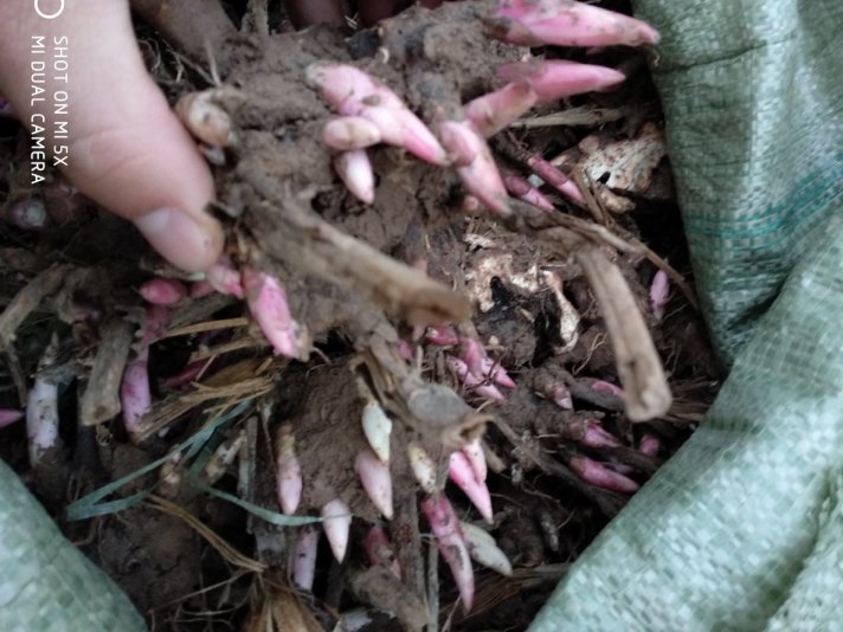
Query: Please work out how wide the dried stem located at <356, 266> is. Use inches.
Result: 0.4 inches
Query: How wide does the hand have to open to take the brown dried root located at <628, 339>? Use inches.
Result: 0.4 inches
